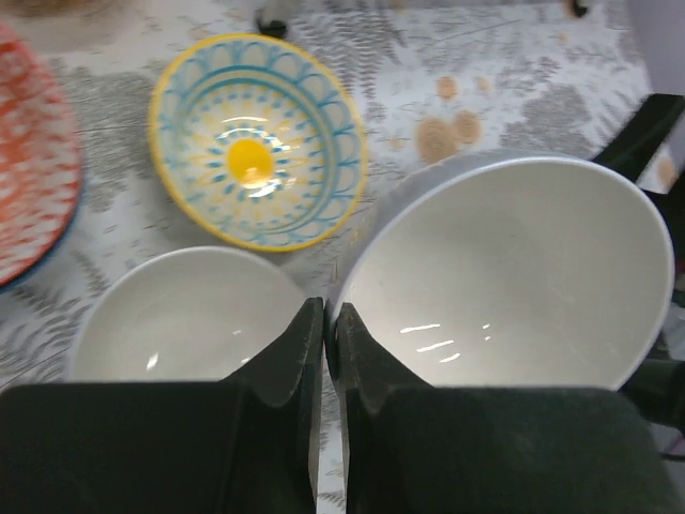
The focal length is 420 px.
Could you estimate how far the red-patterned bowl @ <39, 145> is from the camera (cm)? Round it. approx. 18 centimeters
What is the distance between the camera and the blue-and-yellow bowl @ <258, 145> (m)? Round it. approx. 0.27 meters
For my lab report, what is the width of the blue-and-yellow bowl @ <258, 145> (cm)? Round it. approx. 12 centimeters
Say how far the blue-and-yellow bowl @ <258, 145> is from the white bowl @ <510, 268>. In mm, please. approx. 175 millimeters
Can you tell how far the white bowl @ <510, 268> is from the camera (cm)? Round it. approx. 18 centimeters
